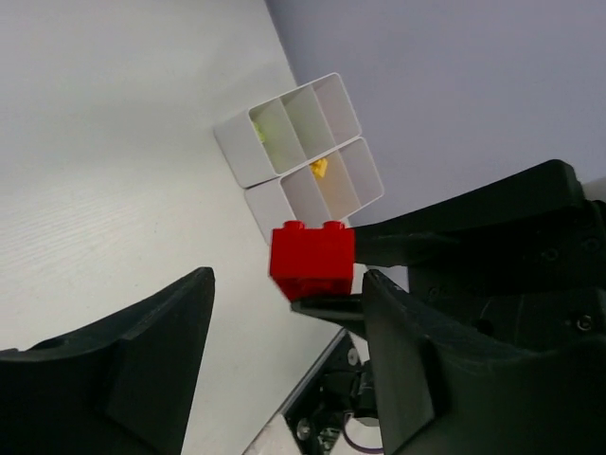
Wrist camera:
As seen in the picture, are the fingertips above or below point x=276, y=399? In the picture, the fingertips are above point x=276, y=399.
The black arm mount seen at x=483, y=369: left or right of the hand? That's right.
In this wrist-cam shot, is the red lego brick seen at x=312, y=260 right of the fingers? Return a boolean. true
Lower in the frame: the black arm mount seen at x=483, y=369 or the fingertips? The black arm mount seen at x=483, y=369 is lower in the frame.
